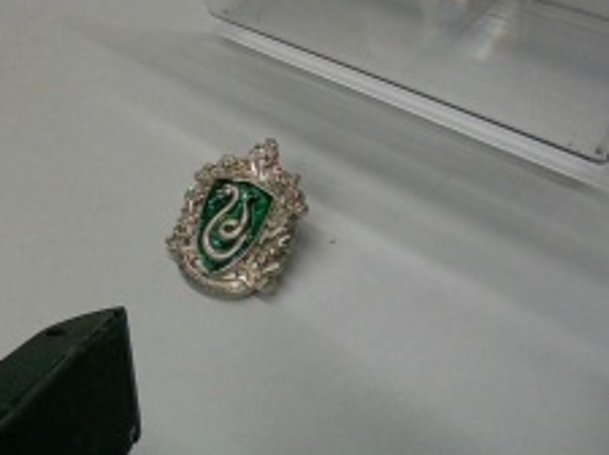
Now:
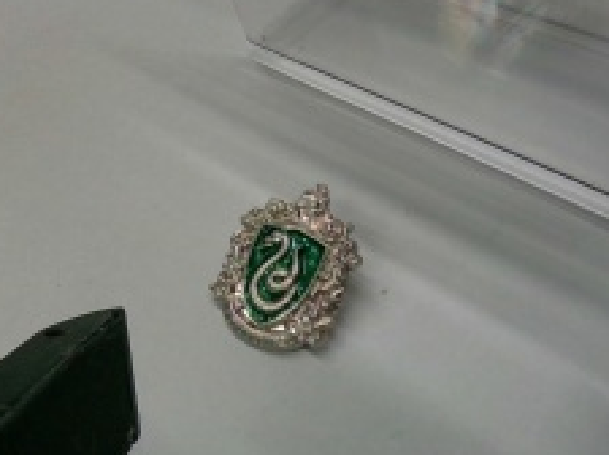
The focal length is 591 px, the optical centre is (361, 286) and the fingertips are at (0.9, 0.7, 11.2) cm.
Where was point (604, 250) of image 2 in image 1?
[545, 198]
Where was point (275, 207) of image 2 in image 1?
[227, 162]
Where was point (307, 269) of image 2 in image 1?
[256, 218]
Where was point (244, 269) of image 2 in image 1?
[198, 222]
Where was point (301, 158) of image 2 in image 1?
[257, 121]
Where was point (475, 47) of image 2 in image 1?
[425, 14]
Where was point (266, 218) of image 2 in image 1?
[219, 172]
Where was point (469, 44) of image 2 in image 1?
[422, 12]
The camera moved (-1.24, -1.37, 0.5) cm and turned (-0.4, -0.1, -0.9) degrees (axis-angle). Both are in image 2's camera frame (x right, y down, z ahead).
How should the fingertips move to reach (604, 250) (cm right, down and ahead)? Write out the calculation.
In image 1: (545, 198)
Lens distortion: small
Corrected for the turn = (545, 198) rotated by (0.4, 0.1, 0.9) degrees = (548, 197)
Disparity in x = 548 - 604 = -56 px
Pixels from centre = 548 - 361 = 187 px
Depth = (focal length * move right - pixels from centre * move ahead) / disparity = (591 * (-1.24) - 187 * 0.5) / (-56) = (-732.84 - 93.5) / (-56) = -826.34 / (-56) = 14.8 cm
Right of the camera = (x - centre x) * depth / focal length = (604 - 361) * 14.8 / 591 = 6.1 cm
Down from the camera = (y - centre y) * depth / focal length = (250 - 286) * 14.8 / 591 = -0.9 cm
From the fingertips = (right, down, depth) - fingertips = (6.1, -0.9, 14.8) - (0.9, 0.7, 11.2) = (5.2, -1.6, 3.6) cm
Would the fingertips close on that exact spot? no
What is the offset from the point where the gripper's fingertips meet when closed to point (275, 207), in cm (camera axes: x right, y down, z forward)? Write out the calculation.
In image 1: (227, 162)
Lens distortion: small
Corrected for the turn = (227, 162) rotated by (0.4, 0.1, 0.9) degrees = (230, 156)
Disparity in y = 156 - 207 = -51 px
Pixels from centre = 156 - 286 = -130 px
Depth = (focal length * move down - pixels from centre * move ahead) / disparity = (591 * (-1.37) - (-130) * 0.5) / (-51) = (-809.67 - (-65)) / (-51) = -744.67 / (-51) = 14.6 cm
Right of the camera = (x - centre x) * depth / focal length = (275 - 361) * 14.6 / 591 = -2.1 cm
Down from the camera = (y - centre y) * depth / focal length = (207 - 286) * 14.6 / 591 = -2.0 cm
From the fingertips = (right, down, depth) - fingertips = (-2.1, -2.0, 14.6) - (0.9, 0.7, 11.2) = (-3.0, -2.7, 3.4) cm
Would the fingertips close on that exact spot? no
